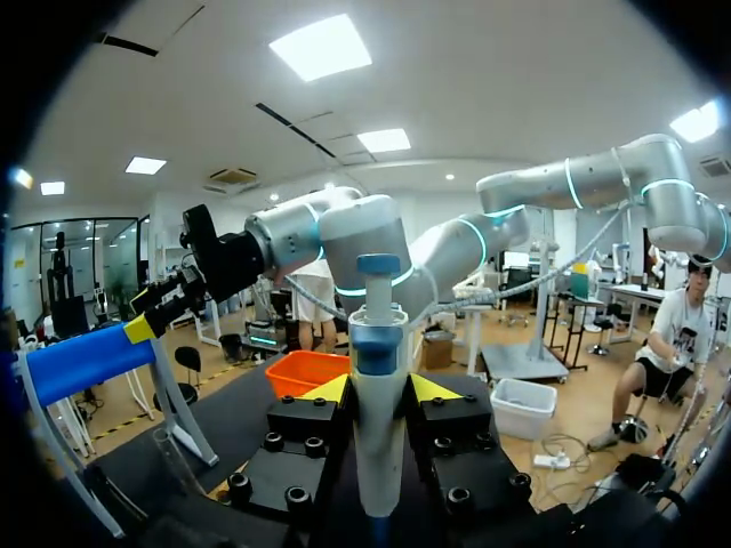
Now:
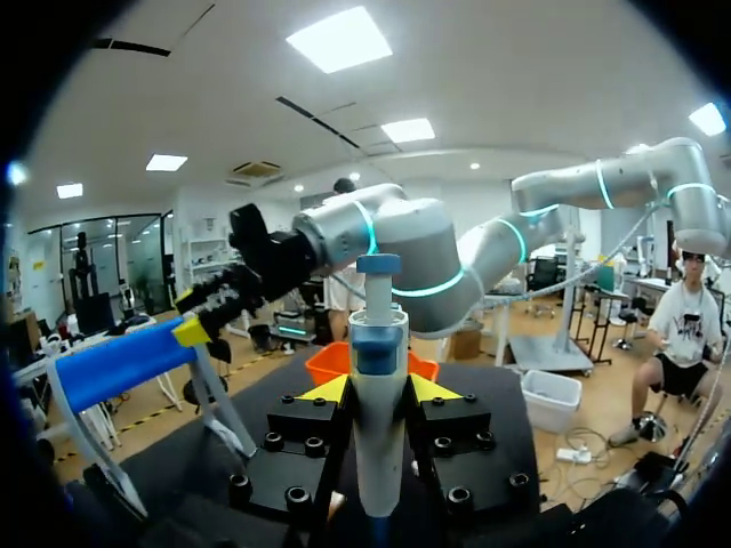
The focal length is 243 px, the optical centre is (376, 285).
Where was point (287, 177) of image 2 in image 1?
[263, 185]
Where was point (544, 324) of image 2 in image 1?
[517, 333]
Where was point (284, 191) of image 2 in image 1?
[260, 199]
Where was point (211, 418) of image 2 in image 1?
[173, 424]
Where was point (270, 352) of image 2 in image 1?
[240, 362]
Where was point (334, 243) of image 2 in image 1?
[281, 244]
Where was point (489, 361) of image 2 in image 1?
[461, 370]
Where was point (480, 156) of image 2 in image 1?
[455, 167]
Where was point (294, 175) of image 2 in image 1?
[270, 183]
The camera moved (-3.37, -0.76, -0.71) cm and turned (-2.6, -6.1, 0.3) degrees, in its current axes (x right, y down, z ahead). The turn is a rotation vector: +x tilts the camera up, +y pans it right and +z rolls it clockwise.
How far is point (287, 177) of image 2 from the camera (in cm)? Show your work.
In image 1: (263, 185)
Lens distortion: too large to triangulate
Depth by eye ≈ 413.0 cm
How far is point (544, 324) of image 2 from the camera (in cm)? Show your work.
In image 1: (517, 333)
Lens distortion: too large to triangulate
Depth by eye ≈ 284.0 cm
